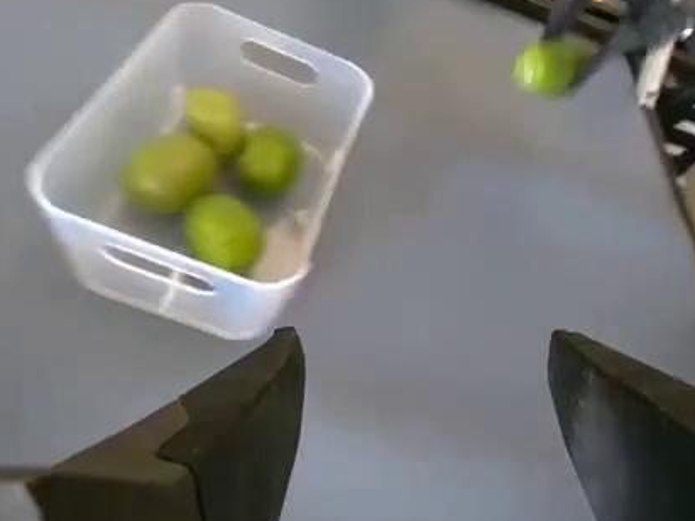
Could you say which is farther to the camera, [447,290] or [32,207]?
[447,290]

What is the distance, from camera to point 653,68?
0.664m

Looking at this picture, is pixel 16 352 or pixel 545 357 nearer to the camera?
pixel 16 352

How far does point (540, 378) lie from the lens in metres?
0.382

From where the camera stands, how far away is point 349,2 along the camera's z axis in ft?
1.883

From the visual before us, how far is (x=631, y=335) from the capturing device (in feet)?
1.409

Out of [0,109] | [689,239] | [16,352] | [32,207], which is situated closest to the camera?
[16,352]

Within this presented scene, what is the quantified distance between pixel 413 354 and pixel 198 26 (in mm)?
266

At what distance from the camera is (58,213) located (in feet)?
0.853

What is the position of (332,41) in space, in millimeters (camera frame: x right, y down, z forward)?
(-14, -211, 527)

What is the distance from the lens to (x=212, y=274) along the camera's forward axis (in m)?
0.267

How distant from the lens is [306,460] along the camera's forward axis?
31.0 cm

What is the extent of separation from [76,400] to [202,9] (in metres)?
0.257

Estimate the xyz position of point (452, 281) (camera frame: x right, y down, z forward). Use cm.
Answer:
(7.9, 1.6, 40.7)

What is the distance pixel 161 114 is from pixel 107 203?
7.9 centimetres

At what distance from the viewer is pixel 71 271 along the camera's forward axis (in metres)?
0.331

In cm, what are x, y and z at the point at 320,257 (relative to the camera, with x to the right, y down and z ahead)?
(-1.8, -0.2, 38.5)

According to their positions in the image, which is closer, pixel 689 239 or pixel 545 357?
pixel 545 357

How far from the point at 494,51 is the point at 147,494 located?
64.2cm

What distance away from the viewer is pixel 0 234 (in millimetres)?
332

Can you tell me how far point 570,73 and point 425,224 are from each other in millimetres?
153

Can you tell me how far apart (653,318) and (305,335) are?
0.986 feet

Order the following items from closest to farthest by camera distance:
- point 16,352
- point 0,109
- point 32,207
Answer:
point 16,352 < point 32,207 < point 0,109
